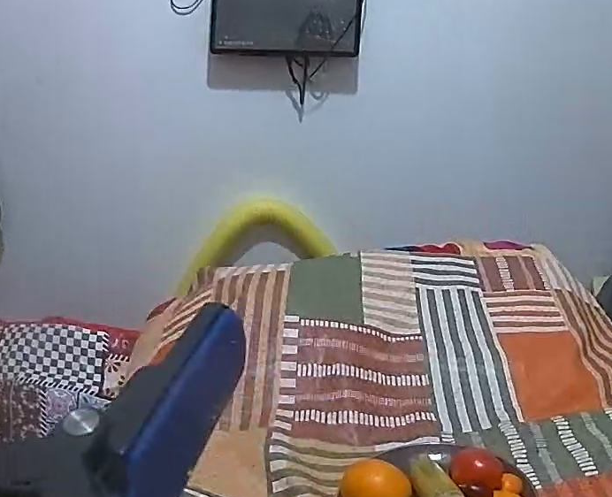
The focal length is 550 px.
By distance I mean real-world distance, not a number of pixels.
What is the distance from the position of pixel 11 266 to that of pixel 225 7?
3.453 feet

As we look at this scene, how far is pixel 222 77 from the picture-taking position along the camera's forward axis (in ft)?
4.641

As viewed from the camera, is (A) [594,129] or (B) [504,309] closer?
(B) [504,309]

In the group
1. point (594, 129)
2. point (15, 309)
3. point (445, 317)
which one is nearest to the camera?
point (445, 317)

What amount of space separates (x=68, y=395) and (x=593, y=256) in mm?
1612

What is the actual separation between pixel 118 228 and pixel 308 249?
56.7 cm

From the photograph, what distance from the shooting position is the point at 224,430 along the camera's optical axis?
2.044 ft

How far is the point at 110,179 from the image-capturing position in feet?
4.924

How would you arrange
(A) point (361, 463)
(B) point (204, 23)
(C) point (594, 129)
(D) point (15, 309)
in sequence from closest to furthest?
(A) point (361, 463)
(B) point (204, 23)
(C) point (594, 129)
(D) point (15, 309)

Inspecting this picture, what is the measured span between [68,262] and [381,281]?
44.97 inches

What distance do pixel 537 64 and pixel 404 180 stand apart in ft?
1.726

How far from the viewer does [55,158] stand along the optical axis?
1.473 metres

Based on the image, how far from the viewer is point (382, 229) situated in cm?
158.7

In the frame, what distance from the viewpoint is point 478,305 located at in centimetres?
79.7

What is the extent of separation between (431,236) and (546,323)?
2.837 feet

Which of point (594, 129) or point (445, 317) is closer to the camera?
point (445, 317)

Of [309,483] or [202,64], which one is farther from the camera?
[202,64]

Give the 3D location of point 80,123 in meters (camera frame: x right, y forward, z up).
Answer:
(-0.663, 1.441, 0.320)

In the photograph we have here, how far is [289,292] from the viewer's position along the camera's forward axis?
0.786 meters

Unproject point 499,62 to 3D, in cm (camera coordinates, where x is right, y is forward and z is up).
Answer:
(54.2, 141.7, 53.1)

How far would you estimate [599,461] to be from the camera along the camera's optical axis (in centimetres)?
49.6

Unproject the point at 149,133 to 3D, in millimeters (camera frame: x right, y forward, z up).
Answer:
(-449, 1460, 300)

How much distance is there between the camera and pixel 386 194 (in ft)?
5.082
